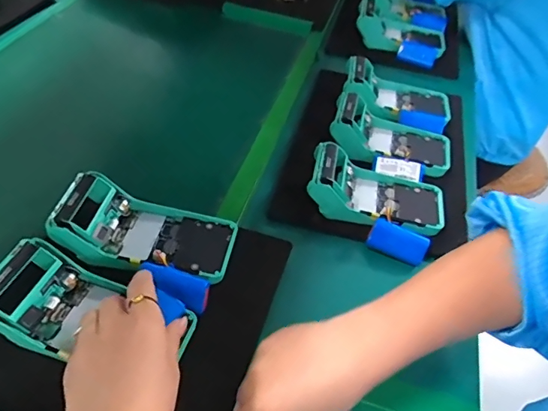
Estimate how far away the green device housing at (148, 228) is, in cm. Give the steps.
Edge pixels: (55, 204), (226, 267)
True span ≈ 18.9 cm
Span in pixels = √((226 − 55)² + (267 − 204)²) = 182 px
Focal length ≈ 430 px
Distance from the camera = focal length × true span / span in pixels = 430 × 18.9 / 182 = 44.7 cm
